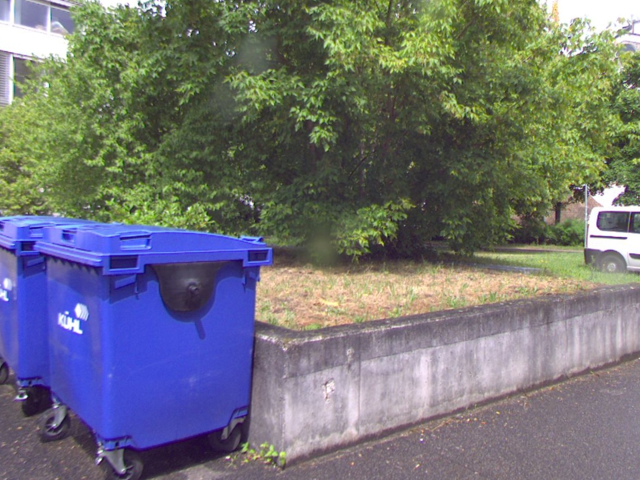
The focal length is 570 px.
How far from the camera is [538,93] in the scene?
694 cm

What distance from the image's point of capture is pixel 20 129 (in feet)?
30.3

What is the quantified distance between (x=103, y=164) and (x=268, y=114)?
2.60 metres

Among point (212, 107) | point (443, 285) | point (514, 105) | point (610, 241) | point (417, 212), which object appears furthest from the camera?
point (610, 241)

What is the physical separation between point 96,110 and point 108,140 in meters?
0.63

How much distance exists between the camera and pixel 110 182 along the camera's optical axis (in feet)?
25.2

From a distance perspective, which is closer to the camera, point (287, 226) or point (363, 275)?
point (363, 275)

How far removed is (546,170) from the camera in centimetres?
1006

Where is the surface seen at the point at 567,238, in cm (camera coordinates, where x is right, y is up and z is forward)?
(1305, 10, 3015)

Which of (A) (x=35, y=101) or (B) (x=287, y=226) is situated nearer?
(B) (x=287, y=226)

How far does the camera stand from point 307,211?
7.61 metres

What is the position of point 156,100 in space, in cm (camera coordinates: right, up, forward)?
(-250, 205, 869)

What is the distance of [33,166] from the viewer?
7863 mm

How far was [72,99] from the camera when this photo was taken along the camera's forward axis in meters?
8.08

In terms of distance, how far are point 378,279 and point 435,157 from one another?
341 centimetres

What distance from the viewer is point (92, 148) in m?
8.19

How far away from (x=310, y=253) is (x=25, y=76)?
5394mm

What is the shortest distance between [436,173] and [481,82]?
1.40m

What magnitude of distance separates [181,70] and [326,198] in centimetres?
243

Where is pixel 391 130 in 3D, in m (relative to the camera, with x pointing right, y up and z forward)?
(1.03, 1.51, 8.11)

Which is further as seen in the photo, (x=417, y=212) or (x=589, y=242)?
(x=589, y=242)

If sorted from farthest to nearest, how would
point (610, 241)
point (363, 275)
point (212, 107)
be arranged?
point (610, 241), point (212, 107), point (363, 275)

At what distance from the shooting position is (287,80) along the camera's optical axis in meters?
6.41
